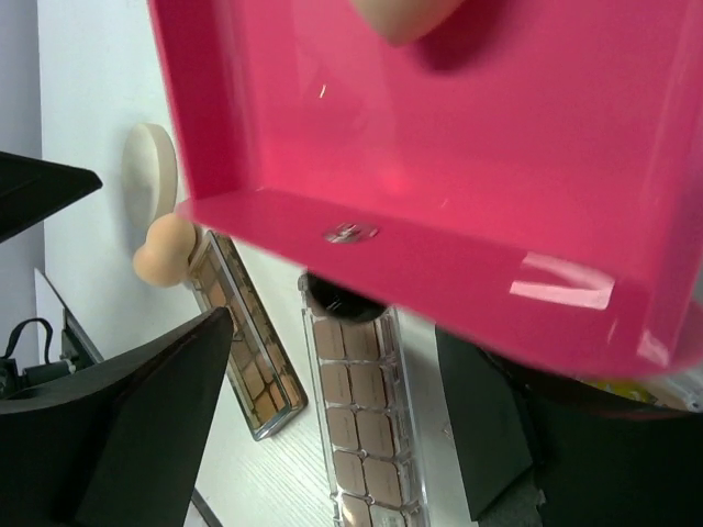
How far does the camera sit from the surface at (183, 230)? [centimetres] 30.4
How do the surface at (219, 94) and the surface at (166, 290) compare, which is closer to the camera? surface at (219, 94)
How distant is the surface at (413, 337) from the surface at (322, 73)? [centimetres] 10.8
Give me the depth of the surface at (413, 337). [centimetres] 18.1
